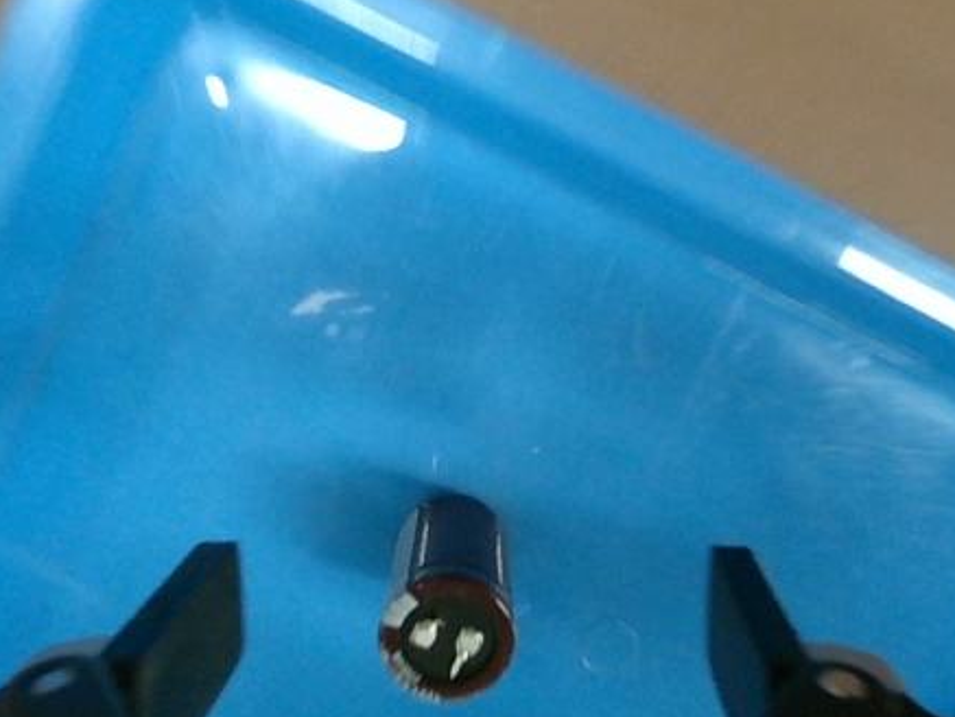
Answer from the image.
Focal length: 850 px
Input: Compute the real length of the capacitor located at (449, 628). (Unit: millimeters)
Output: 49 millimeters
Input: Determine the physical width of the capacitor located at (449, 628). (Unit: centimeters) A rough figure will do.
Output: 3 centimeters
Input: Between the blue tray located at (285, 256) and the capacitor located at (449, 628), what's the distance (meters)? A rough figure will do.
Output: 0.10 meters
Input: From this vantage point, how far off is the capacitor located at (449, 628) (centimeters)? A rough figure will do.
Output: 18 centimeters
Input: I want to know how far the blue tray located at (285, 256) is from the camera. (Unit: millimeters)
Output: 216 millimeters
